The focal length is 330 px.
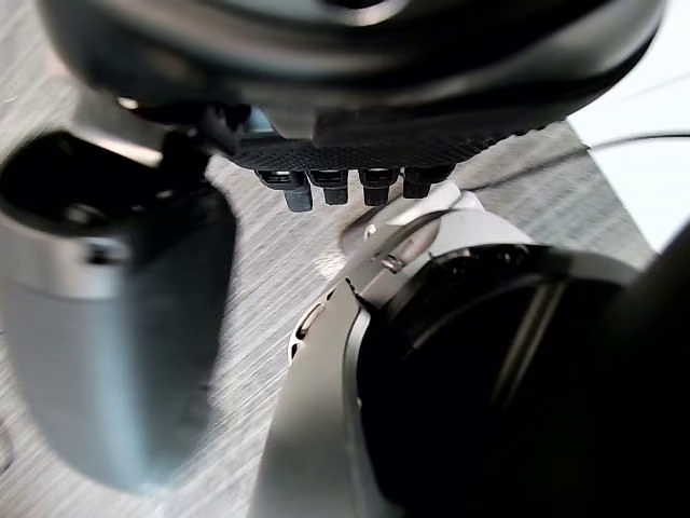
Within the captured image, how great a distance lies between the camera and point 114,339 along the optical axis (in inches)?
3.49

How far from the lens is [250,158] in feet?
0.209

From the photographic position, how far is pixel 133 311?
87 millimetres

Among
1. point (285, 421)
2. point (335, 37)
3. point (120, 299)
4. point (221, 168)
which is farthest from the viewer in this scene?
point (221, 168)

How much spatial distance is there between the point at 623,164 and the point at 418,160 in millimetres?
588

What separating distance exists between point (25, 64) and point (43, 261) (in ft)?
2.571

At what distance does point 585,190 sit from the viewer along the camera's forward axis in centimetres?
58.6

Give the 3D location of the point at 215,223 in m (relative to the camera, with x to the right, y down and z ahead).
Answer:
(-0.040, -0.012, 0.097)

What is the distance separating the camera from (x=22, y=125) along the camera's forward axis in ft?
1.913

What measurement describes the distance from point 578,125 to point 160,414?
628 mm

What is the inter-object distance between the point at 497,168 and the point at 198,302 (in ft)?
2.074

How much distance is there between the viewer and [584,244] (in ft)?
2.119

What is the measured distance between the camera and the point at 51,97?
1.885ft

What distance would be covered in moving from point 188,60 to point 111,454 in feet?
0.414

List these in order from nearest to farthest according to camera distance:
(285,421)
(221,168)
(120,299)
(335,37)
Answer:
1. (335,37)
2. (285,421)
3. (120,299)
4. (221,168)

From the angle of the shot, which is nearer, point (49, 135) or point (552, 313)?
point (49, 135)

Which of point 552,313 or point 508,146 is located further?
point 508,146

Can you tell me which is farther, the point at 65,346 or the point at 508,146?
the point at 508,146

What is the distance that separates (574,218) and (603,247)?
0.309 ft

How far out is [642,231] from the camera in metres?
0.558

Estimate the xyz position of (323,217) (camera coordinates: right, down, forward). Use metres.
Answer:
(-0.050, -0.088, 0.621)

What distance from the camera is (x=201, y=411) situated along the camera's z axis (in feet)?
0.412

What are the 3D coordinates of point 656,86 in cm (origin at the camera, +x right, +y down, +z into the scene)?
(35.3, -20.4, 37.0)
